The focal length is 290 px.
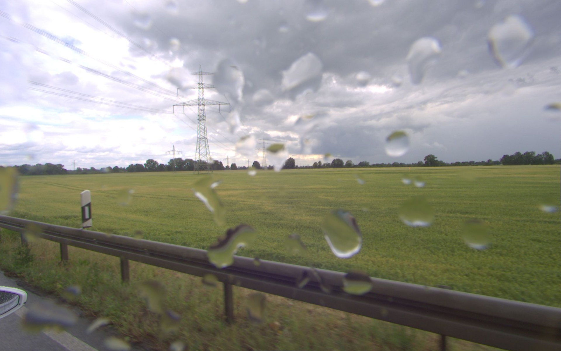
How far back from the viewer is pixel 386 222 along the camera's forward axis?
15.4m

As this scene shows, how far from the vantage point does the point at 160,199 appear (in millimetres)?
28814

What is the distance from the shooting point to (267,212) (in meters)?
18.6

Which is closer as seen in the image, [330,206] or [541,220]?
[541,220]

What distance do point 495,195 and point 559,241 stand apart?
20347 mm

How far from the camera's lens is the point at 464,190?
3356cm

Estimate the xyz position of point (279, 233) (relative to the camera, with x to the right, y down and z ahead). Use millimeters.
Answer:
(-43, 2235, 12653)

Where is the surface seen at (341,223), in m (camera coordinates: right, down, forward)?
(3.20, 2.13, 15.09)

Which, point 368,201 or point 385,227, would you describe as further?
point 368,201

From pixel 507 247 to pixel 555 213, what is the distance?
37.2ft

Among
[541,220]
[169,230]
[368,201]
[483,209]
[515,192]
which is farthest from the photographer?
[515,192]

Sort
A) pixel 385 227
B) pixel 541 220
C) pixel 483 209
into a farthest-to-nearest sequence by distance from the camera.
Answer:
pixel 483 209 → pixel 541 220 → pixel 385 227

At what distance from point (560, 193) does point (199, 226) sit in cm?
3524

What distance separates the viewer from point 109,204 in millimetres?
24315

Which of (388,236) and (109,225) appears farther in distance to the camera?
(109,225)

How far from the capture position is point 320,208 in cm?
2075

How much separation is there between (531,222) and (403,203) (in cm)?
906

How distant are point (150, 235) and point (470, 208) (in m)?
20.6

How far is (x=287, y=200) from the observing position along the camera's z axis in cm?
2548

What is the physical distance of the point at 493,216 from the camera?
1683cm

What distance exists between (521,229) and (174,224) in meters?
16.7

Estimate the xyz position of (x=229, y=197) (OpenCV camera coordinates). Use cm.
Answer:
(-524, 167, 2941)

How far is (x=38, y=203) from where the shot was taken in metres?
25.5
